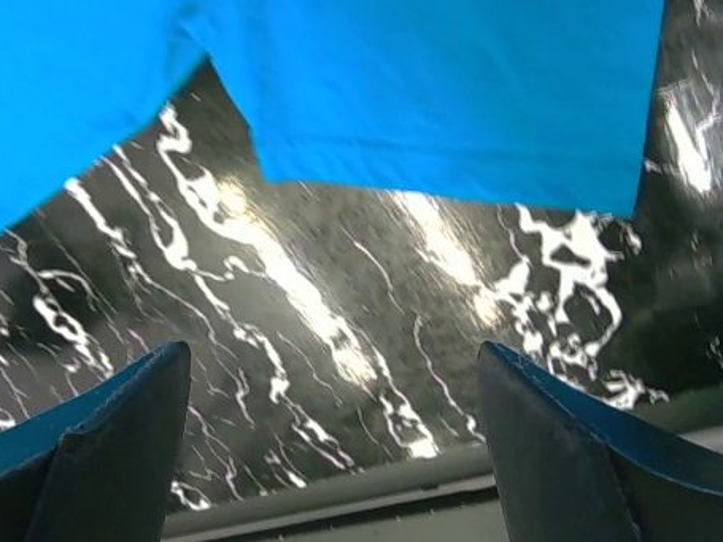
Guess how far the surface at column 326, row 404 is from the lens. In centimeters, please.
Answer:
37.7
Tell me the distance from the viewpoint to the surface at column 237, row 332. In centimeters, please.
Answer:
36.8
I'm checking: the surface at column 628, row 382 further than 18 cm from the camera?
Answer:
Yes
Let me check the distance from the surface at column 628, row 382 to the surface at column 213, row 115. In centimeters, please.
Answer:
23.8
